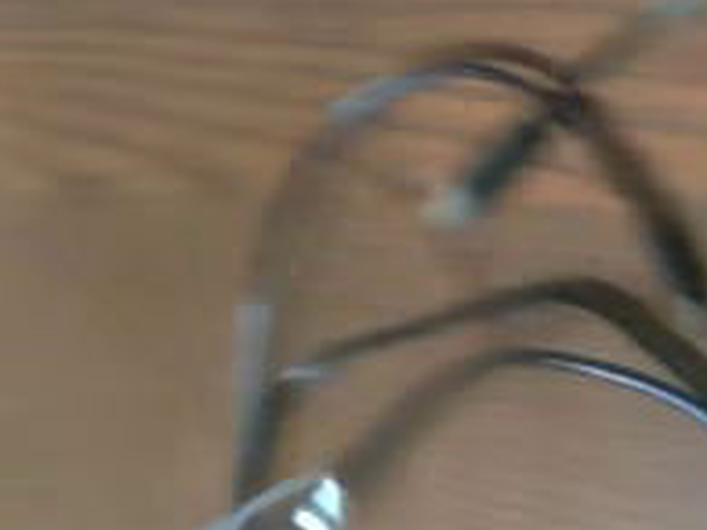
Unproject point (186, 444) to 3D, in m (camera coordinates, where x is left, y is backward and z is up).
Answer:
(0.059, -0.438, -0.066)

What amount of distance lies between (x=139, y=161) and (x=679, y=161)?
237mm

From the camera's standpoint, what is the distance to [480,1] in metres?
0.375

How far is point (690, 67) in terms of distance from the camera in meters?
0.320

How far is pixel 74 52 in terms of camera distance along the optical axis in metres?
0.520

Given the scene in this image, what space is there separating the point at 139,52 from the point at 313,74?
10.2 centimetres

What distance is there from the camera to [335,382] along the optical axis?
392 millimetres

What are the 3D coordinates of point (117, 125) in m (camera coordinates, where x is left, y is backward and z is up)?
(0.092, -0.492, 0.056)

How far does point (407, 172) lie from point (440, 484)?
101mm

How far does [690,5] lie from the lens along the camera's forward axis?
1.059ft

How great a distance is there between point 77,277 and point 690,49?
0.905ft

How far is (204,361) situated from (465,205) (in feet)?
0.410

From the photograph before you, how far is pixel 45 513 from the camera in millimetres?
488

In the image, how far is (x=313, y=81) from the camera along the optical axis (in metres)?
0.419

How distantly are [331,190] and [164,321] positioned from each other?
93 millimetres

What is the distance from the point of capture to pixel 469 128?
1.211 ft

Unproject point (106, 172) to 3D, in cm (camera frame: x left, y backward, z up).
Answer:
(9.7, -49.4, 3.7)

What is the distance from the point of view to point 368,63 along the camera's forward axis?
403 mm
